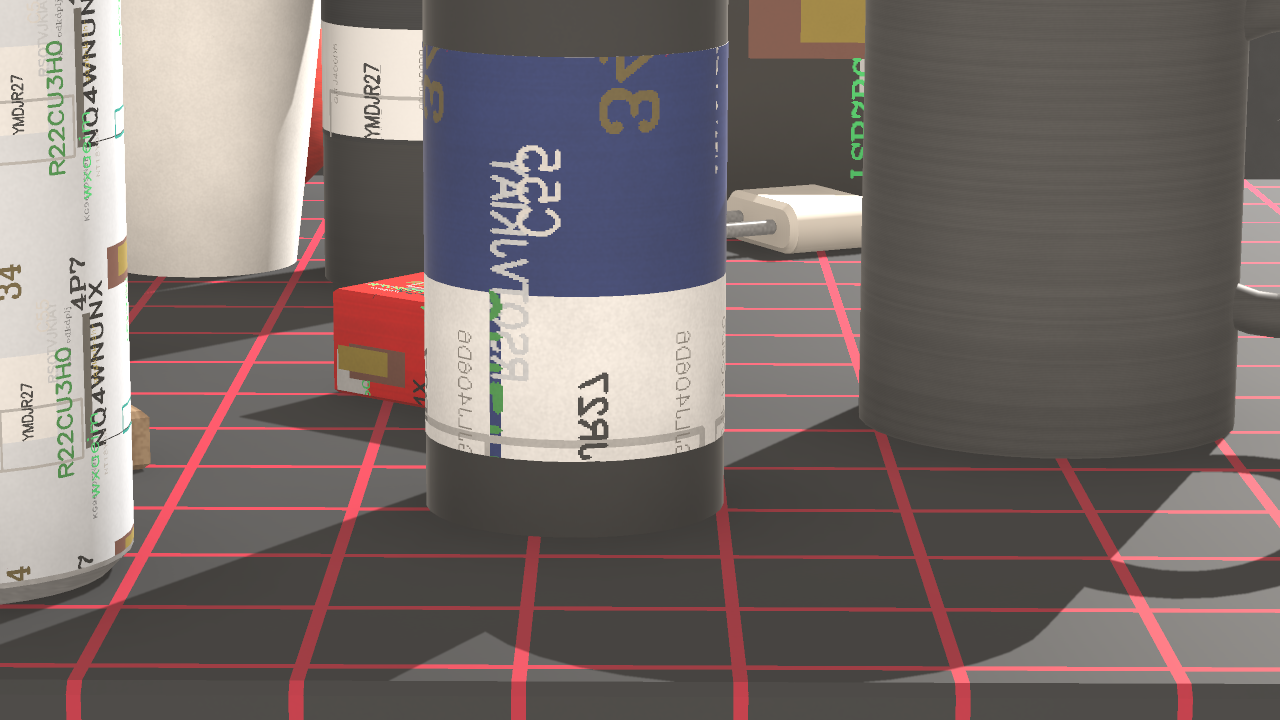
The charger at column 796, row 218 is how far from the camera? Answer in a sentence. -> I'd estimate 97.8 cm.
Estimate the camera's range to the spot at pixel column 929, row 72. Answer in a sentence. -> I'd estimate 72.7 cm.
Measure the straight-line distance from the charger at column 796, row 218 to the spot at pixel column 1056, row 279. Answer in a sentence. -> That's roughly 26.0 cm.
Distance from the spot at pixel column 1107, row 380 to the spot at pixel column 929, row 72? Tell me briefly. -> Roughly 7.5 cm in a straight line.
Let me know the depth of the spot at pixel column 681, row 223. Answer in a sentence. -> The camera is 65.9 cm from the spot at pixel column 681, row 223.
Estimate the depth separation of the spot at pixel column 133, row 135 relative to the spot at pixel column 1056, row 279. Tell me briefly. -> Something like 21.1 cm.
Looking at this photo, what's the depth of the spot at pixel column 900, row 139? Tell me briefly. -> 73.7 cm or so.
